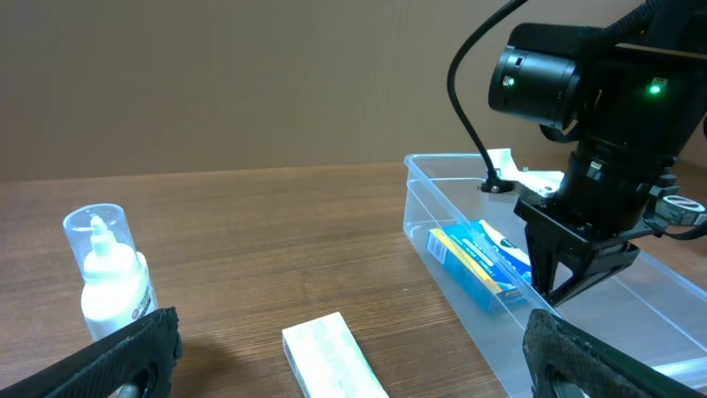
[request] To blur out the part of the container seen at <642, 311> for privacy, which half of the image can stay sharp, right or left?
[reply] Left.
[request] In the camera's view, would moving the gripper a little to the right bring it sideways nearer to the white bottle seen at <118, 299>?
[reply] No.
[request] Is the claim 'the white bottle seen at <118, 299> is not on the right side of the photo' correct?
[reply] Yes.
